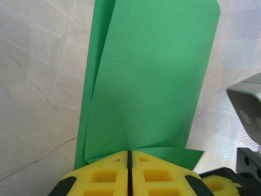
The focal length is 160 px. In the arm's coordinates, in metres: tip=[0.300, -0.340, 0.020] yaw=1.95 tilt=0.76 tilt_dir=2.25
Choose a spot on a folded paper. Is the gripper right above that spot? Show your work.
Folded paper: pixel (155, 81)
Going straight down, the gripper lands at: (126, 157)
Gap right in the image: about 0.021 m
Gap up in the image: about 0.043 m
Image right, in the arm's axes = (cos(yaw), sin(yaw)) = (cos(1.95), sin(1.95)) = (-0.370, 0.929)
Image up, in the arm's axes = (-sin(yaw), cos(yaw)) = (-0.929, -0.370)
Move = gap right * image right + gap up * image up = 0.021 * (-0.370, 0.929) + 0.043 * (-0.929, -0.370) = (-0.048, 0.004) m
Goal = tip + move = (0.300, -0.340) + (-0.048, 0.004) = (0.252, -0.336) m
Distance to move = sqrt((-0.048)^2 + 0.004^2) = 0.048 m
Lined up (within 0.02 m)? 0.048 >= 0.02, so no
